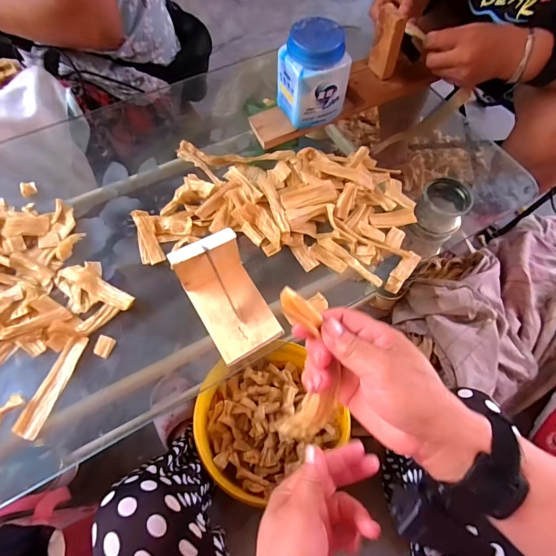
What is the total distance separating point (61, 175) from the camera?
2.141 feet

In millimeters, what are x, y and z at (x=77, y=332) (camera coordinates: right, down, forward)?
(-234, 63, 425)

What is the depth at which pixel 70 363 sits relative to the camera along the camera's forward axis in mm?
418

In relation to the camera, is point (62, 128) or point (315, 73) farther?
point (62, 128)

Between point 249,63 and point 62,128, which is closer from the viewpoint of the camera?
point 62,128

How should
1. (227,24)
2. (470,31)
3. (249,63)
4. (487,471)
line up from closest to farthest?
1. (487,471)
2. (470,31)
3. (249,63)
4. (227,24)

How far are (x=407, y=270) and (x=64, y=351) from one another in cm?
43.1

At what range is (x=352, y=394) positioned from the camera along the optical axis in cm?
28.9

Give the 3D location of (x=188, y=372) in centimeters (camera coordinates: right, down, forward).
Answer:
(-20.8, 21.8, 84.1)

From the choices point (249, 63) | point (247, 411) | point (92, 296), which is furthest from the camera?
point (249, 63)

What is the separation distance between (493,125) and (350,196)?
3.377ft

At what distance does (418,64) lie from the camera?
2.002ft

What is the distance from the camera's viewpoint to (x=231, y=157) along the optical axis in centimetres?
54.2

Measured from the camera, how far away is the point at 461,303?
753 mm

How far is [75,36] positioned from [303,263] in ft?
1.687

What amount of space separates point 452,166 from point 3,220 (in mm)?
1118

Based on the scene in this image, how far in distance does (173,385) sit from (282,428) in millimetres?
450

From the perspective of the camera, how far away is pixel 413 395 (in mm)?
241

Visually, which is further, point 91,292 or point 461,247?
point 461,247

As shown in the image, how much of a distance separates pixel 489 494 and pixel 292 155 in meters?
0.454

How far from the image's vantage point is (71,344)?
0.429 meters

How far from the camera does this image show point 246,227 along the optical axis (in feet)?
1.616

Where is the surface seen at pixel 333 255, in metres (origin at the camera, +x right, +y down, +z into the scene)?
(0.073, -0.029, 0.481)
